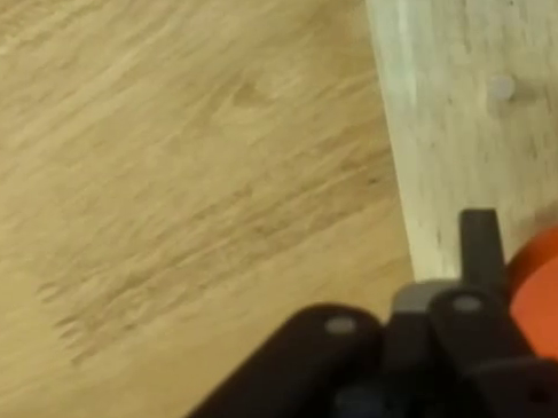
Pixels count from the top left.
### Compare the depth of the point at 292,371 and the short peg at 500,89; which is closer to the camera?
the point at 292,371

### the depth at the stand at 503,174, in millimetres?
roughly 178 mm

### Distance of the point at 432,75 from the lens, in millimetres?
roughly 179 mm

### what depth is the point at 38,223 at
Use millimetres.
roughly 223 mm

### Let me check the distance from the stand at 503,174 to the point at 308,49. Use millimetres.
roughly 57 mm

### Is the camera more than 100 mm away from the point at 308,49? (yes/no)
yes

